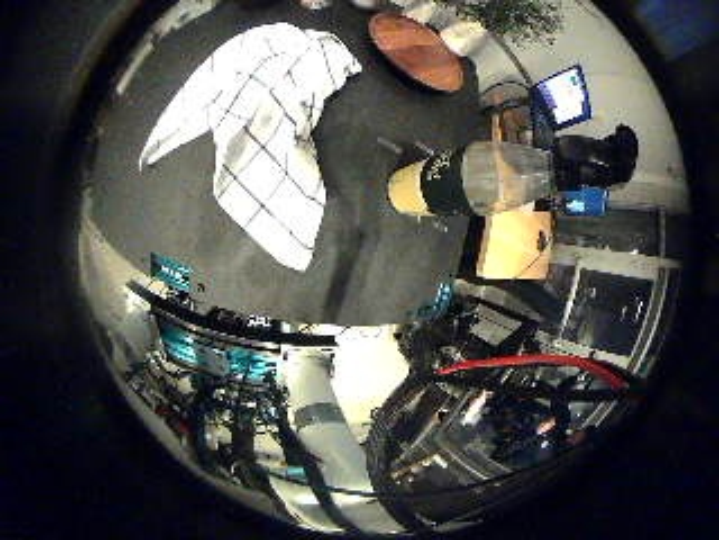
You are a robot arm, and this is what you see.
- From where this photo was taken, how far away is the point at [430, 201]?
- 0.197 m.
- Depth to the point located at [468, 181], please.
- 0.142 m.
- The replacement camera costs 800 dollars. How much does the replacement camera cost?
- The replacement camera costs 800 dollars.
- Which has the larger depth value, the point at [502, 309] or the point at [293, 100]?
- The point at [502, 309].
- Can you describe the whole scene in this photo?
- A fisheye view shows a dark grey surface with a white checked cloth, a round brown plate-like object and a clear container with a dark label lying across it. Around it are a wooden desk, a lit screen, a dark chair and part of a plant. Cables, machine parts and a red curved strip fill the lower part of the view.
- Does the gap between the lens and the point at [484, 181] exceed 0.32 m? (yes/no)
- No.
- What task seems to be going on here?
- A robot or gripper seems to be about to handle items on a table, perhaps the cloth, though the exact task isn't clear.
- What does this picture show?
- It shows a fisheye view of a dark tabletop with a checked cloth and other items, in a room with a desk, a screen and robotic-looking equipment.
